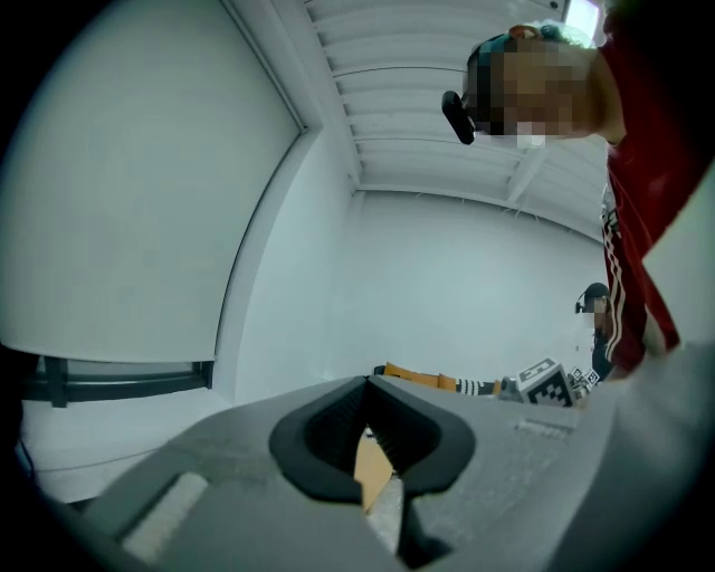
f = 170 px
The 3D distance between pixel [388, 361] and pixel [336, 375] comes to 0.53 metres.
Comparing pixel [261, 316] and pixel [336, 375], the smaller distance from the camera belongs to pixel [261, 316].
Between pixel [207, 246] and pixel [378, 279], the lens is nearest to pixel [207, 246].
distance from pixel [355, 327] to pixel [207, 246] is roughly 1.35 metres
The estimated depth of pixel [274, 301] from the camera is 0.99 metres.
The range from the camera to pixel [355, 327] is 1.63 metres.
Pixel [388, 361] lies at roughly 1.50 metres from the camera.
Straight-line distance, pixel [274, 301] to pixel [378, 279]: 1.02 metres.
